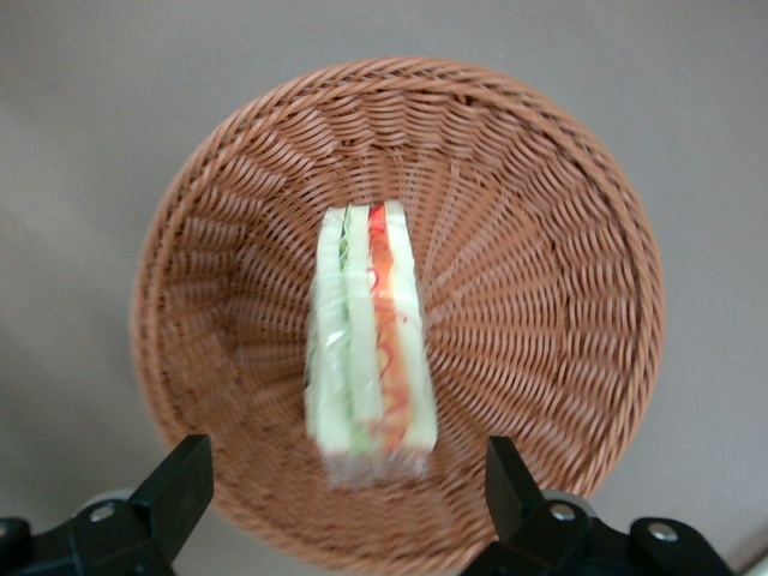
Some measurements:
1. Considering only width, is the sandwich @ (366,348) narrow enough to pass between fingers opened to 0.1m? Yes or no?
yes
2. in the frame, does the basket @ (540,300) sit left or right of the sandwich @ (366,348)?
right
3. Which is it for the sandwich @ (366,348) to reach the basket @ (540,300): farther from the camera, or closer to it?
farther
